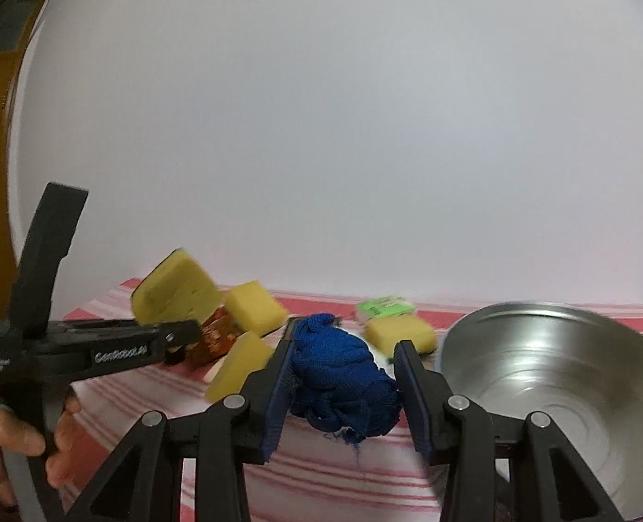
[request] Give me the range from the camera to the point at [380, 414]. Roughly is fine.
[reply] 97 mm.
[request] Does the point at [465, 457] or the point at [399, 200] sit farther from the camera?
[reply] The point at [399, 200].
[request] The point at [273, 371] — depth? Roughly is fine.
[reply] 94 mm.
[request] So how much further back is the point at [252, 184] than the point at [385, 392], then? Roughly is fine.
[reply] 309 mm.
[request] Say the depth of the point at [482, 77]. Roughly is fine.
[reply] 275 mm.
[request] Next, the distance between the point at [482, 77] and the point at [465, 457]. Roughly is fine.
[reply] 406 mm.
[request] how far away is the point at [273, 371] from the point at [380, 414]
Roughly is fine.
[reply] 44 mm.
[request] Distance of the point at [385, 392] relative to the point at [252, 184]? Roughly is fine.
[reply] 372 mm.
